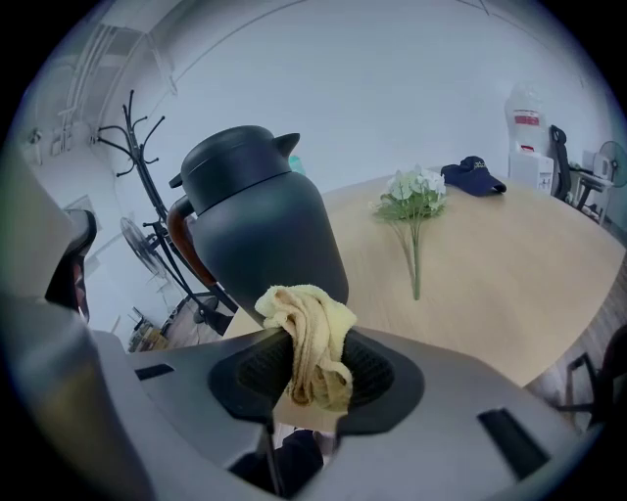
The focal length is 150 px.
Could you figure out which of the point at (x=416, y=154) and the bunched pale-yellow cloth near (x=312, y=337) is farther away?
1. the point at (x=416, y=154) 2. the bunched pale-yellow cloth near (x=312, y=337)
Answer: 1
What depth does the camera see the point at (x=424, y=263) at?
1. 0.203 m 2. 0.313 m
Answer: 1
what depth is the point at (x=276, y=224) at
1. 0.186 m 2. 0.097 m 3. 0.354 m 4. 0.051 m
Answer: 2
Give me the depth of the point at (x=390, y=177).
1. 0.799 m 2. 0.557 m
Answer: 1
What's the distance from my viewpoint to the point at (x=449, y=259)?
1. 0.188 m 2. 0.102 m
Answer: 1
